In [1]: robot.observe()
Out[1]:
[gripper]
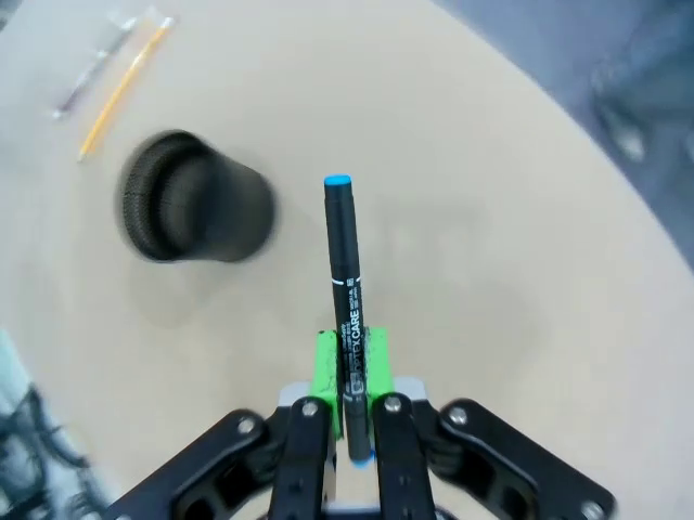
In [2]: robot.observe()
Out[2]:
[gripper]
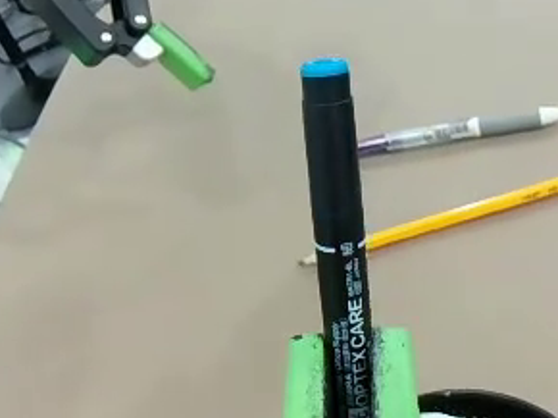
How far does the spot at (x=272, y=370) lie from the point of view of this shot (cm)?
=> 32.1cm.
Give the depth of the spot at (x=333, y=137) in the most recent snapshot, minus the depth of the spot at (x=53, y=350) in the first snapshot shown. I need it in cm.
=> -23.9cm.
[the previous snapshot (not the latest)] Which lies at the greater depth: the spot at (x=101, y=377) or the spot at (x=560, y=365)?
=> The spot at (x=101, y=377).
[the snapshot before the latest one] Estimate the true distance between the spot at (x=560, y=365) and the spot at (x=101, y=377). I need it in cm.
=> 42.9cm.
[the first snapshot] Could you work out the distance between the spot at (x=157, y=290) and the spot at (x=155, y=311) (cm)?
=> 1.9cm.
